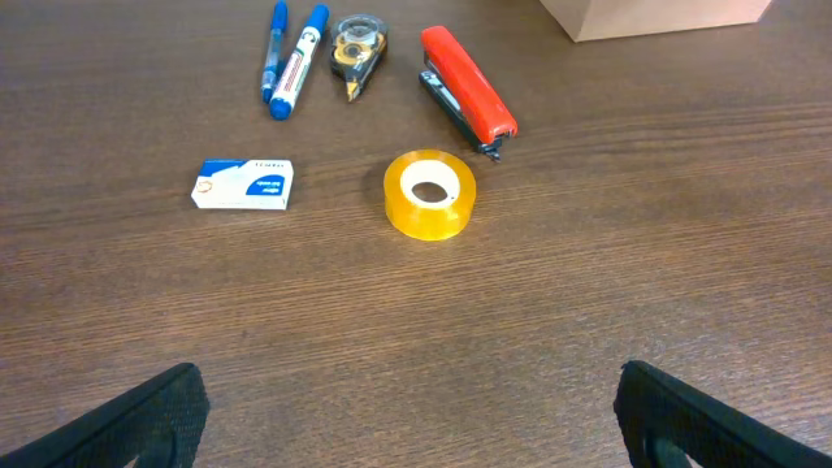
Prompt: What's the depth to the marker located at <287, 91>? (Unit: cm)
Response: 29.3

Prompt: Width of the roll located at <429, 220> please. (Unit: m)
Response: 0.051

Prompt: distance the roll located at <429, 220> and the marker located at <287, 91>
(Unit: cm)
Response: 14.5

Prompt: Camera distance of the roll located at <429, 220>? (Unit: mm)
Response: 235

